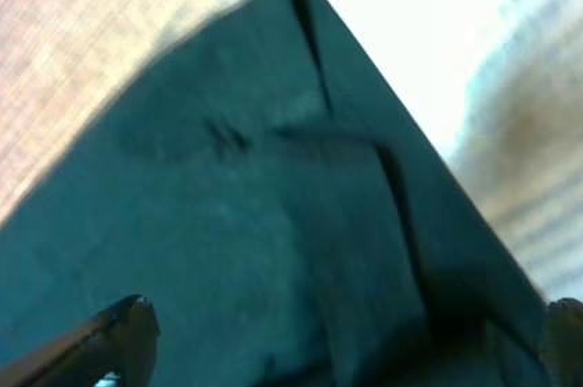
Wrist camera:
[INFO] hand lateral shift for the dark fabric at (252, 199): Left 3.5 centimetres
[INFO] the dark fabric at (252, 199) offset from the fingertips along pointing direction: 6.9 centimetres
